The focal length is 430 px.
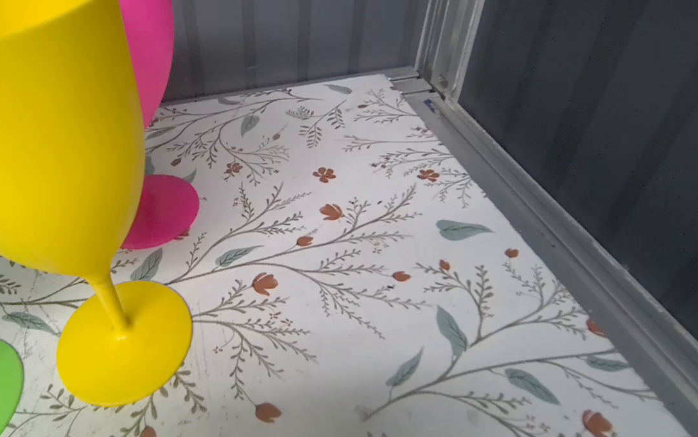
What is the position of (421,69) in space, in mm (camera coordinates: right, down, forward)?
(71, -151, 509)

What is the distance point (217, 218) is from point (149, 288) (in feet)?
0.229

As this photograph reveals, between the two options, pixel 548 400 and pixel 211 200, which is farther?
pixel 211 200

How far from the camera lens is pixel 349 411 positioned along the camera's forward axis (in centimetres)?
20.8

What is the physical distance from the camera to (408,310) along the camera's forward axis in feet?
0.835

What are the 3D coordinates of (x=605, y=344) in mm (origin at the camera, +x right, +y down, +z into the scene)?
(122, 59, 254)

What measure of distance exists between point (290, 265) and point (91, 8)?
18.5cm

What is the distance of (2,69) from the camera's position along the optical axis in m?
0.088

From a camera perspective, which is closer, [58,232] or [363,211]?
[58,232]

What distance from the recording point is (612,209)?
14.09 inches

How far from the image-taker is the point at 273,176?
1.077ft

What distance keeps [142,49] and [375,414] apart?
19.8 cm

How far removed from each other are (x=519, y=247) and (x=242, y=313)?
6.77 inches

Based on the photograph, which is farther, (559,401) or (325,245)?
(325,245)

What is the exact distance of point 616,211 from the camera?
35.6 centimetres

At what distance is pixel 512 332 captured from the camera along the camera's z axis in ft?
0.826

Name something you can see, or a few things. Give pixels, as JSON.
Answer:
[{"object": "yellow glass", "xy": [3, 124]}]

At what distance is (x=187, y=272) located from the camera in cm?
25.4
